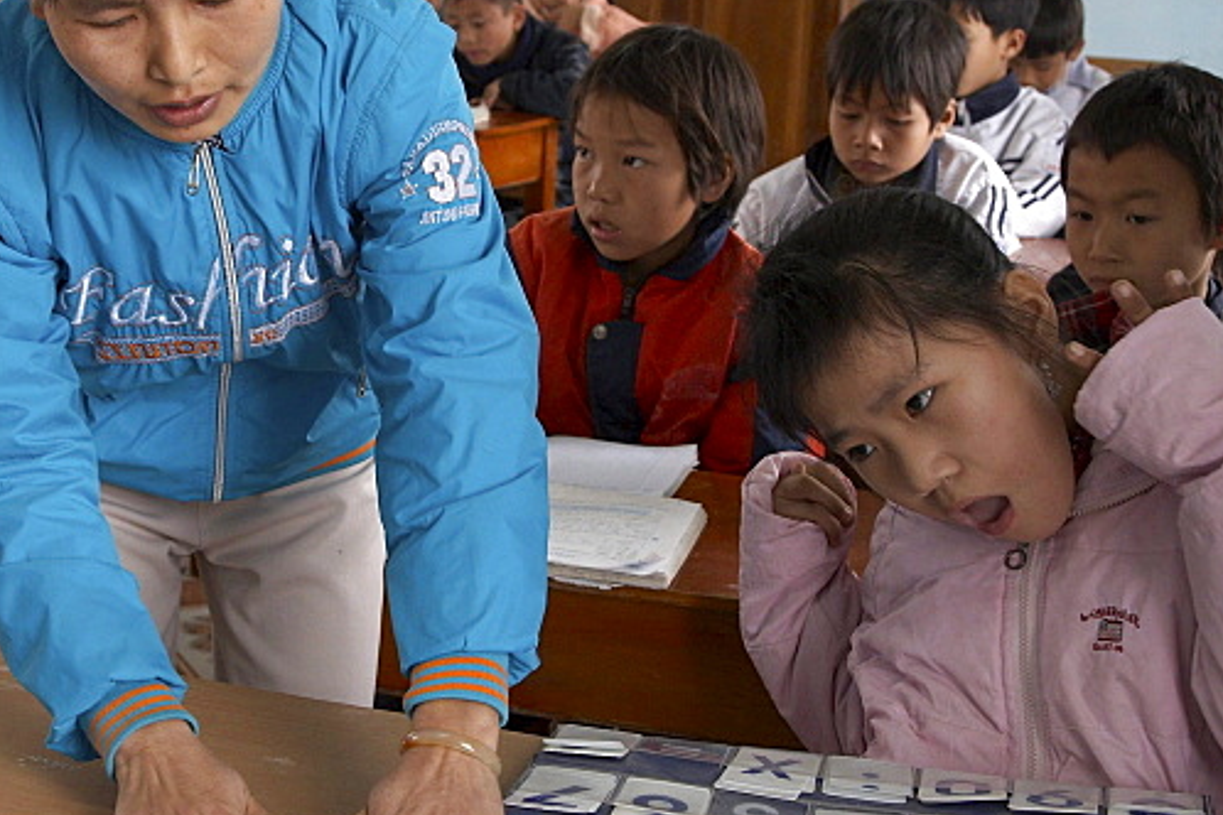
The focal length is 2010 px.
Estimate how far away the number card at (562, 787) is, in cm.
115.5
